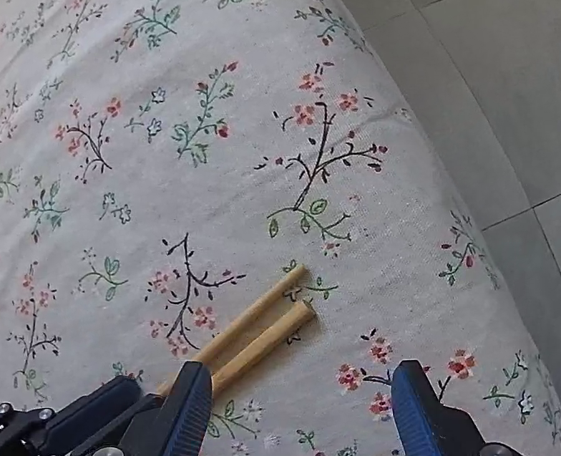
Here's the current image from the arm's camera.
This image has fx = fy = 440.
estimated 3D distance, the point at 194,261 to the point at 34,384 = 14.4 centimeters
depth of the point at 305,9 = 20.5 centimeters
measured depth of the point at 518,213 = 44.4 centimeters
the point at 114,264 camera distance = 21.9 centimeters
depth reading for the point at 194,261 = 20.2 centimeters
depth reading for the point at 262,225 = 19.3 centimeters
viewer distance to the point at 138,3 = 24.3 centimeters
